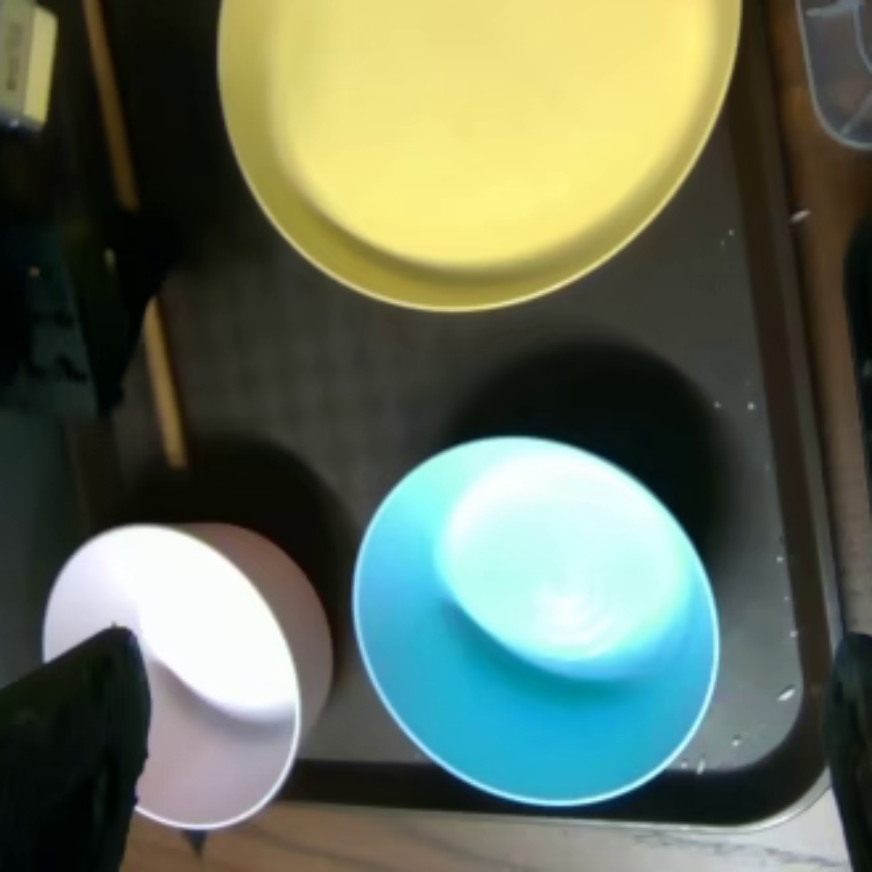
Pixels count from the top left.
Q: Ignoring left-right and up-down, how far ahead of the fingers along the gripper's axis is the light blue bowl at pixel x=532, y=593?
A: Looks like 7.3 inches.
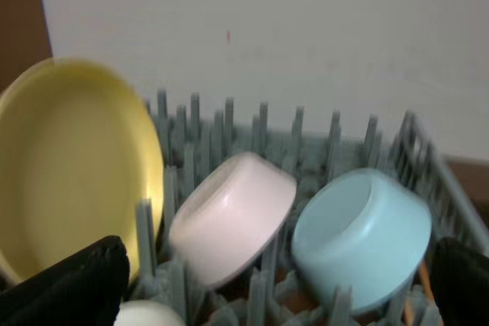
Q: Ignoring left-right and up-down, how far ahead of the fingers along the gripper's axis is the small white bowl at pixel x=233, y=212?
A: Looks like 5.1 inches.
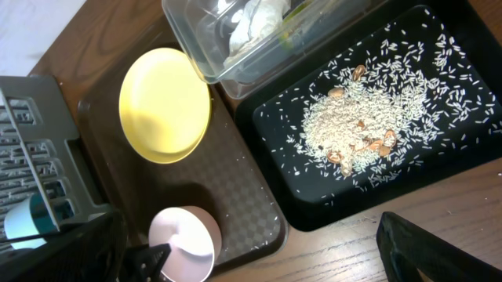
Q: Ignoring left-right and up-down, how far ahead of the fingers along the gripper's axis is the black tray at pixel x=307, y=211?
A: Looks like 8.1 inches.
